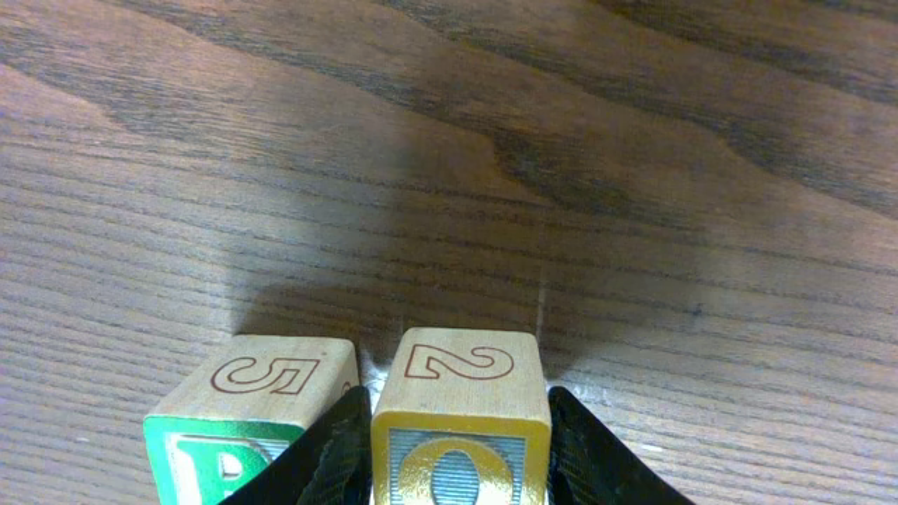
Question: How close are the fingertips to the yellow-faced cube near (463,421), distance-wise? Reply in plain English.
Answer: Straight-line range from the fingertips to the yellow-faced cube near (463,421): 22 mm.

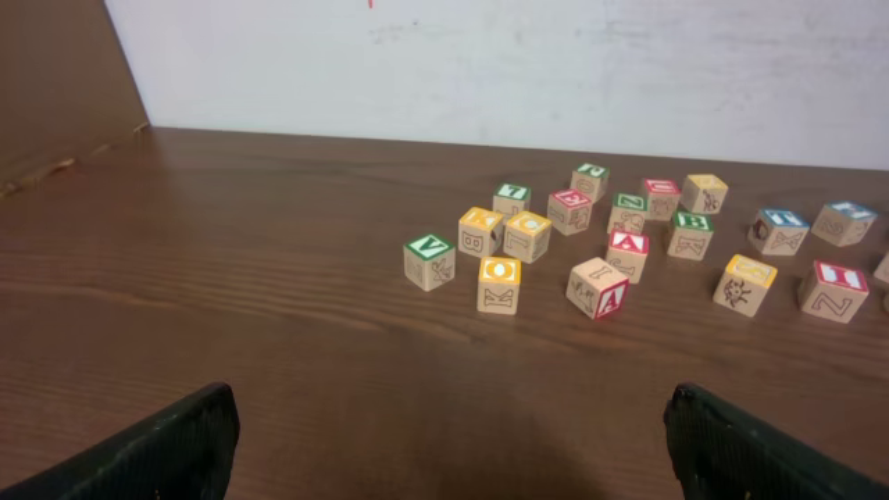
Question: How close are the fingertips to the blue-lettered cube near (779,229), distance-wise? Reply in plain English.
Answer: Straight-line range from the fingertips to the blue-lettered cube near (779,229): 408 mm.

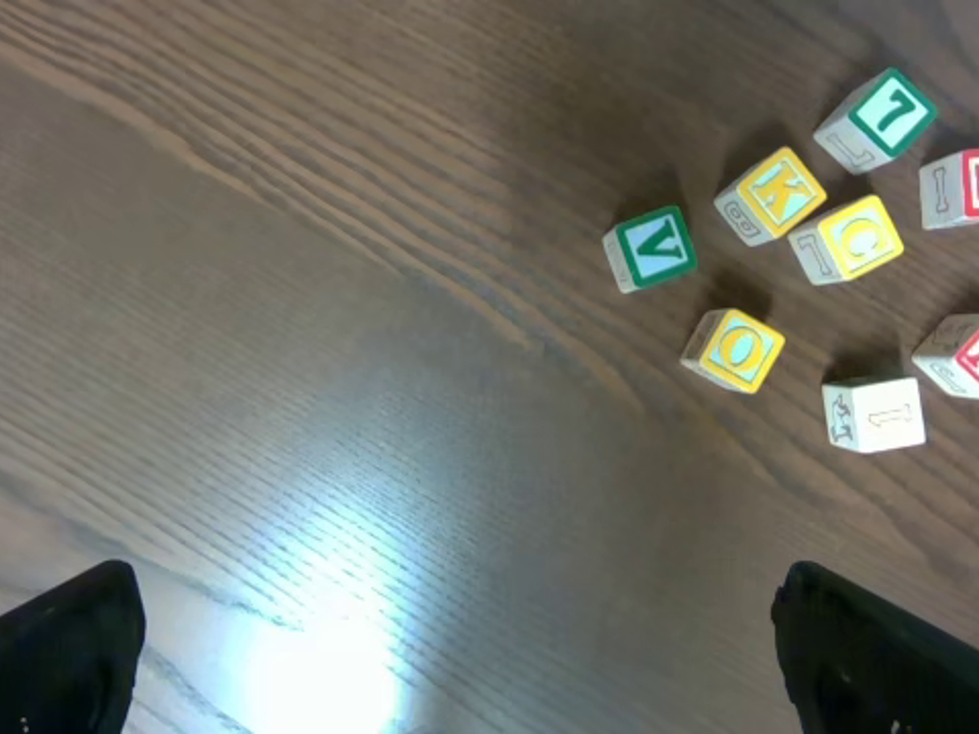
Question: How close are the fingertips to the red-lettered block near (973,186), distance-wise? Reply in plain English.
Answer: Straight-line range from the fingertips to the red-lettered block near (973,186): 324 mm.

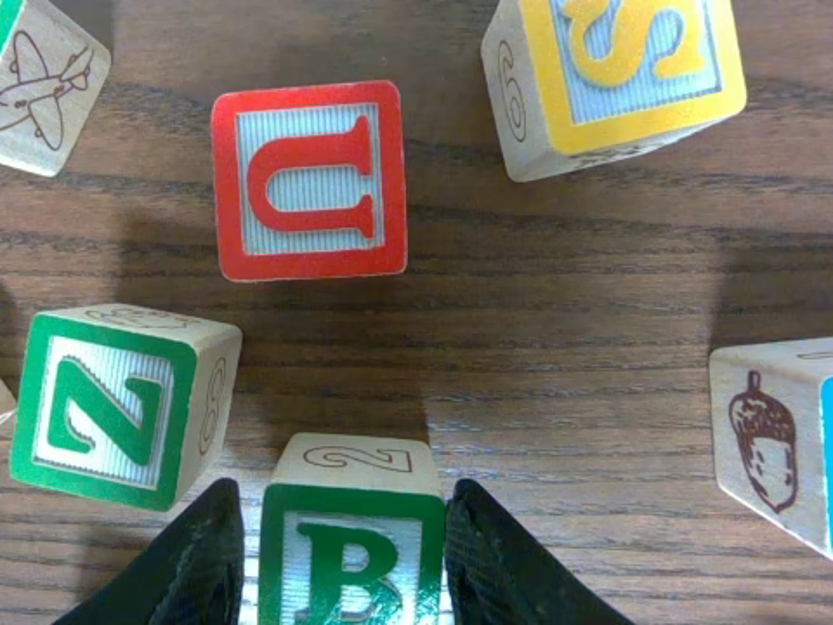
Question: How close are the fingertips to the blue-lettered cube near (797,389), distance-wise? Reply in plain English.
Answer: Straight-line range from the fingertips to the blue-lettered cube near (797,389): 79 mm.

